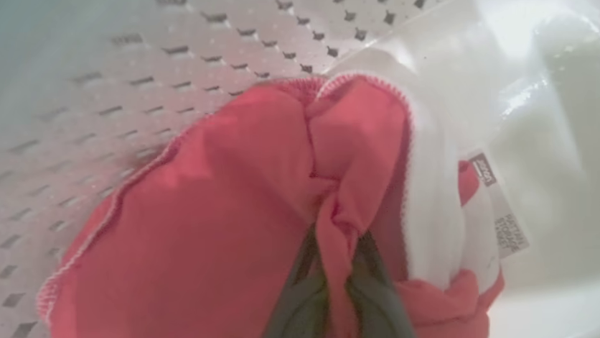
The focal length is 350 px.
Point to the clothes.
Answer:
(194, 264)

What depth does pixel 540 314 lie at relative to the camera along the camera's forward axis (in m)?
0.176

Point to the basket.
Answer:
[108, 84]

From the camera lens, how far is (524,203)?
0.550 feet

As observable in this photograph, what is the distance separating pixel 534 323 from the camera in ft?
0.581

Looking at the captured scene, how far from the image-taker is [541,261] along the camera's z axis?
0.560 ft
